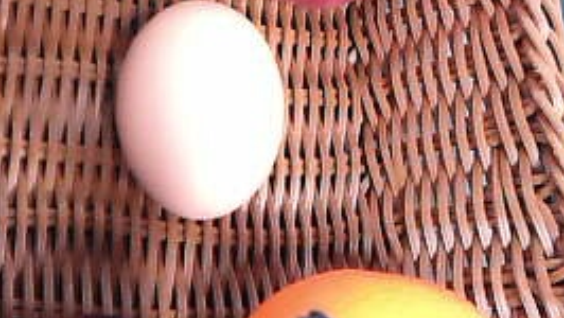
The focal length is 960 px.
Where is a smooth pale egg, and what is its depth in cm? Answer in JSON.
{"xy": [196, 87], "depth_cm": 24.1}
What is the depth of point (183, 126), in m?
0.24
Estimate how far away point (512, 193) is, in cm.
26.0
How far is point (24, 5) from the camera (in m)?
0.27
